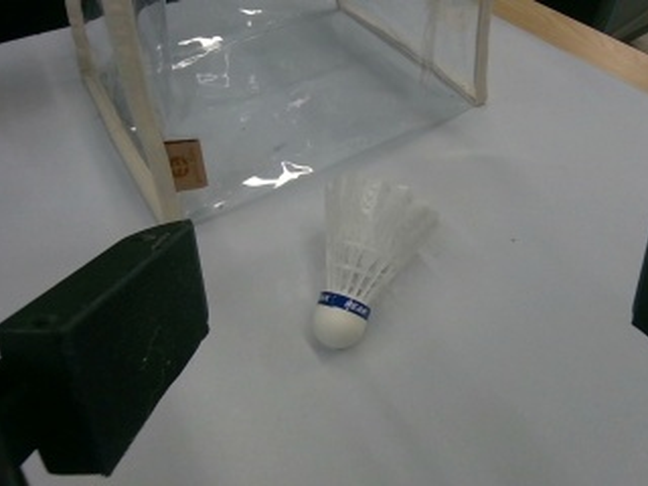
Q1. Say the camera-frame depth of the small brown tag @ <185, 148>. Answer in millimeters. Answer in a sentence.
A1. In camera coordinates, the small brown tag @ <185, 148> has a depth of 229 mm.

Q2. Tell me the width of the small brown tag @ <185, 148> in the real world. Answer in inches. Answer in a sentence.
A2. A gripper closing on the small brown tag @ <185, 148> needs an opening of about 0.7 in.

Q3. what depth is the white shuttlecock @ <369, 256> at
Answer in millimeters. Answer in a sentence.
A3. The distance from the camera to the white shuttlecock @ <369, 256> is 217 mm.

